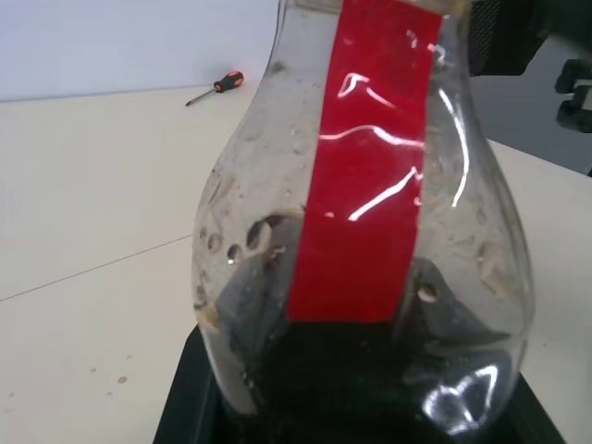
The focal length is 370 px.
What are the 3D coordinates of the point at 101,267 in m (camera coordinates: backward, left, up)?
(-0.266, 0.143, -0.033)

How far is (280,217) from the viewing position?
3.30 inches

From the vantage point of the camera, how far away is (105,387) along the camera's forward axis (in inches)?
7.70

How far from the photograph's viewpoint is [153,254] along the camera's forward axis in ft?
0.929

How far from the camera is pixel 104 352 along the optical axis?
8.34 inches

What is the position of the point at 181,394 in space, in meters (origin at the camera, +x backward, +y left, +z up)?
(-0.063, 0.020, -0.030)

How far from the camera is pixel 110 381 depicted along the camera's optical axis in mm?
199

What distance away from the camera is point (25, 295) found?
0.778 ft

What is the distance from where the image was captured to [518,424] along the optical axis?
0.063 metres

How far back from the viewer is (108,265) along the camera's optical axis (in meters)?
0.268

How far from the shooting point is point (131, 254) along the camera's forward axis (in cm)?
28.1

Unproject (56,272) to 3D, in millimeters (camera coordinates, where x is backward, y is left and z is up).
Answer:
(-257, 170, -35)
